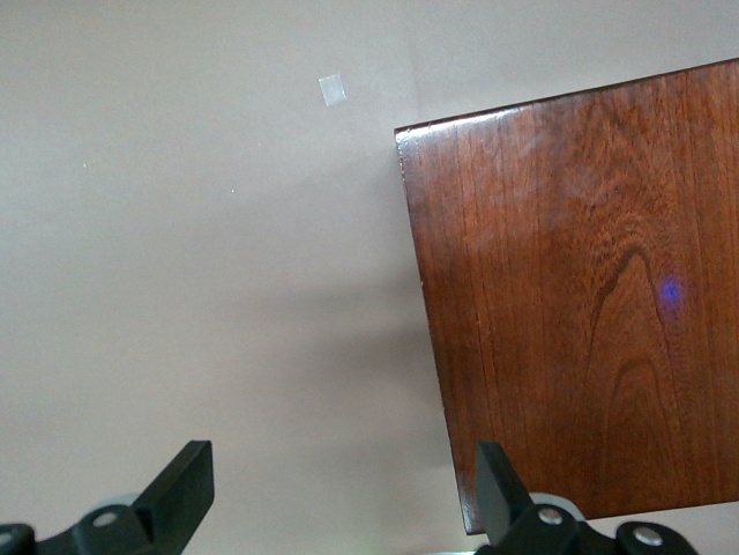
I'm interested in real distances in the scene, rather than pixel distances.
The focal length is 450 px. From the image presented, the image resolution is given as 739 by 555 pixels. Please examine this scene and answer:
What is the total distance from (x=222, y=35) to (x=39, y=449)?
0.61 m

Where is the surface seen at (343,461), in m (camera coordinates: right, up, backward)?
(-0.040, -0.245, -0.609)

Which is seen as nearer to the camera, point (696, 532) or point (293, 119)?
point (293, 119)

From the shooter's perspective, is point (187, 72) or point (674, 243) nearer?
point (674, 243)

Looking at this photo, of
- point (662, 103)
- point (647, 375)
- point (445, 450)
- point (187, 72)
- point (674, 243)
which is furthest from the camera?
point (445, 450)

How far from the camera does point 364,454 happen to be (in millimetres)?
605

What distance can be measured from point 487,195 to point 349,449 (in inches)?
16.55

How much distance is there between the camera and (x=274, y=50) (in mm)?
497

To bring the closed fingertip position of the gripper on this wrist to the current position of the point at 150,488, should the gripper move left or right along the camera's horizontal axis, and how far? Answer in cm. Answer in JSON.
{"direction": "left", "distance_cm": 5.0}

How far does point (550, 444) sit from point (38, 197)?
632 mm

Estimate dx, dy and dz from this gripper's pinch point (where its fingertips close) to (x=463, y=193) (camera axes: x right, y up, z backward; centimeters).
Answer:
(7.5, 12.6, -15.5)

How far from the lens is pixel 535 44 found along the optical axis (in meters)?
0.48

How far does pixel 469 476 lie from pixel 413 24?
0.46m

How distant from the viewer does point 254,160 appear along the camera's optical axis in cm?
52.5

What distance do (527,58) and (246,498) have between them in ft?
2.19

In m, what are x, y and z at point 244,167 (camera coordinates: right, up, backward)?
(-0.152, 0.136, -0.527)

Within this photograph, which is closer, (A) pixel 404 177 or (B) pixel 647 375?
(A) pixel 404 177

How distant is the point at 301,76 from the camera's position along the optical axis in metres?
0.50

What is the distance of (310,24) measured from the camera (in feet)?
1.60

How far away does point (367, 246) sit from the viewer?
1.775ft

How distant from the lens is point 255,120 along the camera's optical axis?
515mm

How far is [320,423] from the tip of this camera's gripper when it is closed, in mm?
456

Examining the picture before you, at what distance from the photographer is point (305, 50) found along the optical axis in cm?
49.5

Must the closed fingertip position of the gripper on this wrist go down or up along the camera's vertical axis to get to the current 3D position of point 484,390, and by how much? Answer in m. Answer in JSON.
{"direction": "down", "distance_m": 0.023}

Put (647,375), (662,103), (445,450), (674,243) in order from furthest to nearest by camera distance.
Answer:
(445,450), (647,375), (674,243), (662,103)

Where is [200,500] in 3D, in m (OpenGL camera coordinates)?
(-0.055, -0.069, -0.142)

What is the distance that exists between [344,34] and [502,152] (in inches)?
11.09
